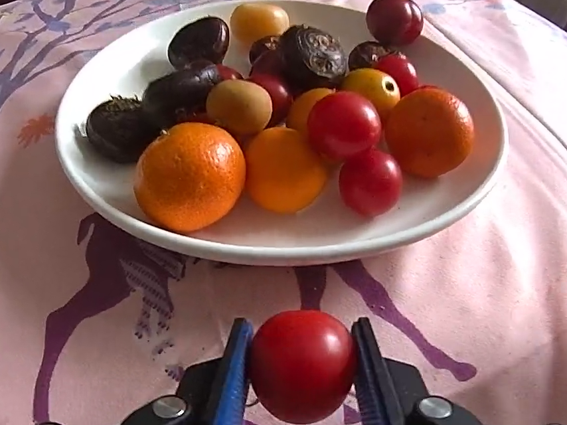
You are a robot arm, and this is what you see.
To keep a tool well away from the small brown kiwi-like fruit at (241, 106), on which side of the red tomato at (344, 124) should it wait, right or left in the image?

right

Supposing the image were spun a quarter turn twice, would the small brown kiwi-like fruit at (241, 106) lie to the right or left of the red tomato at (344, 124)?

right

